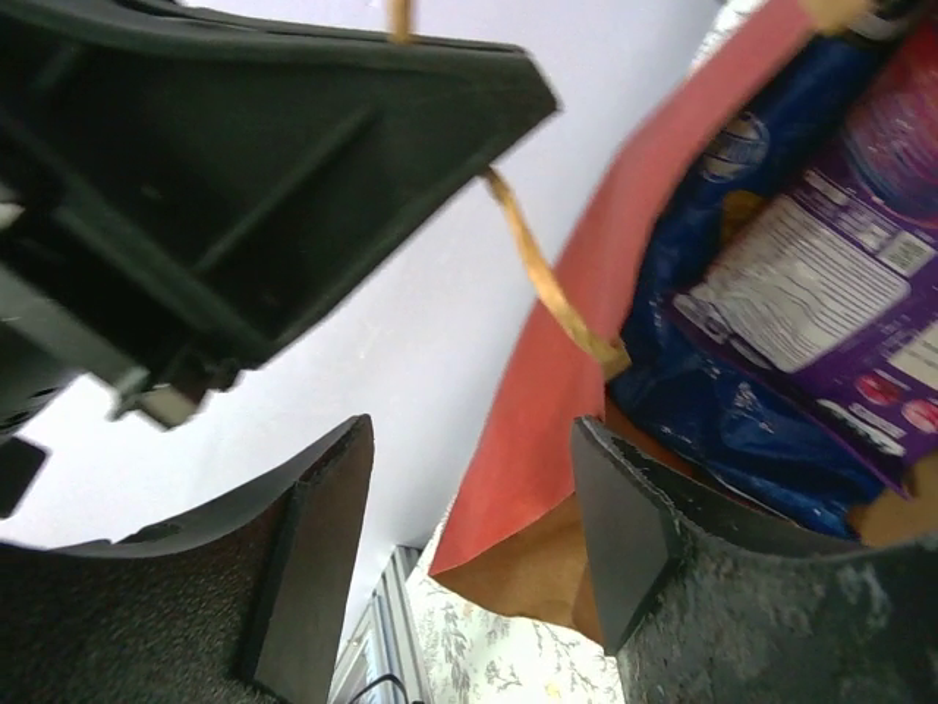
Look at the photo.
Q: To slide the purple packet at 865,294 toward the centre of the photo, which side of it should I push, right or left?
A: Right.
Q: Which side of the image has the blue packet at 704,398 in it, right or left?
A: Right.
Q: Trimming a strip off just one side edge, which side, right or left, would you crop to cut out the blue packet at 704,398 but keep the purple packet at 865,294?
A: Left.
